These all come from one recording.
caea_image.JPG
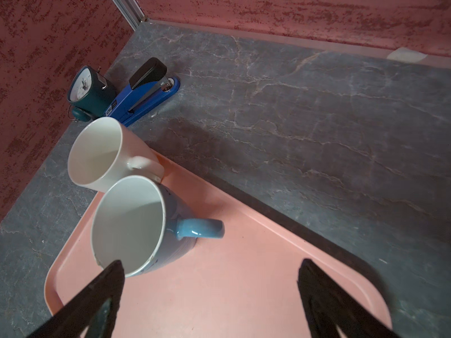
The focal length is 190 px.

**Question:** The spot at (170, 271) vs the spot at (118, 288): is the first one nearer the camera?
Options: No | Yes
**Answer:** No

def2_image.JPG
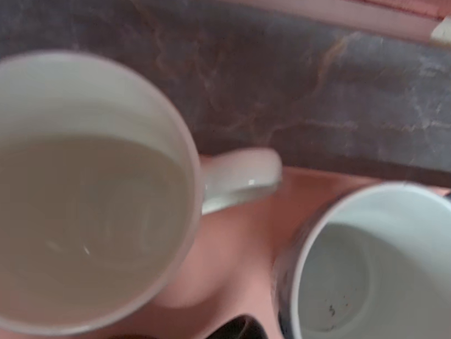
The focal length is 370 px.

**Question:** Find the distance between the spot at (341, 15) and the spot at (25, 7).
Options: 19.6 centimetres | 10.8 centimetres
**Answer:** 19.6 centimetres

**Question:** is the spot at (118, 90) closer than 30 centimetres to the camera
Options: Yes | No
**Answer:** Yes

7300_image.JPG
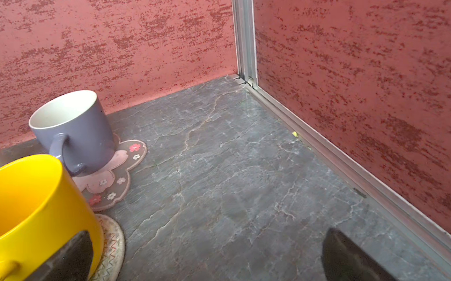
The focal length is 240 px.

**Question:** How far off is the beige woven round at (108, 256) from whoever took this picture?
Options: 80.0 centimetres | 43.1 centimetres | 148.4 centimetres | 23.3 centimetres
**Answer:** 23.3 centimetres

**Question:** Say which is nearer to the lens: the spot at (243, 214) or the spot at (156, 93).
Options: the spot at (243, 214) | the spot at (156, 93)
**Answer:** the spot at (243, 214)

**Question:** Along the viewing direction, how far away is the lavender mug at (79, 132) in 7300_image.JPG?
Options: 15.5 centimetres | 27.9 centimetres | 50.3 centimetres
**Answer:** 27.9 centimetres

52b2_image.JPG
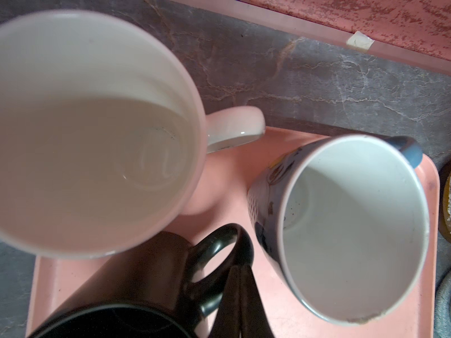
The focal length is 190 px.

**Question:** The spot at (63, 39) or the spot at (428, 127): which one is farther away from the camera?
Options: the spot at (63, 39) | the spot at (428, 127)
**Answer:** the spot at (428, 127)

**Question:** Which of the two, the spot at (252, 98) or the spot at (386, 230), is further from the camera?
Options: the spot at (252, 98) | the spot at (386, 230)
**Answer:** the spot at (252, 98)

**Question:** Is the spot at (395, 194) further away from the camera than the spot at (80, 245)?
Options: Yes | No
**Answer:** Yes

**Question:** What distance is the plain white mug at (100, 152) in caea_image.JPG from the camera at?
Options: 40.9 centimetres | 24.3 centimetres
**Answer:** 24.3 centimetres

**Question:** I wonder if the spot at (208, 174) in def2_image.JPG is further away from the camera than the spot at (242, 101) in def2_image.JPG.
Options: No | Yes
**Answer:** No

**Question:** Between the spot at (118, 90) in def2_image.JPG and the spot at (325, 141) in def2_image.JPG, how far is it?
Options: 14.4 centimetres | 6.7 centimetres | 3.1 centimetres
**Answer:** 14.4 centimetres

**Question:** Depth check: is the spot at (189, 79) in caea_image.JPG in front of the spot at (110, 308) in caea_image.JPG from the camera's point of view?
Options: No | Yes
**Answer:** No

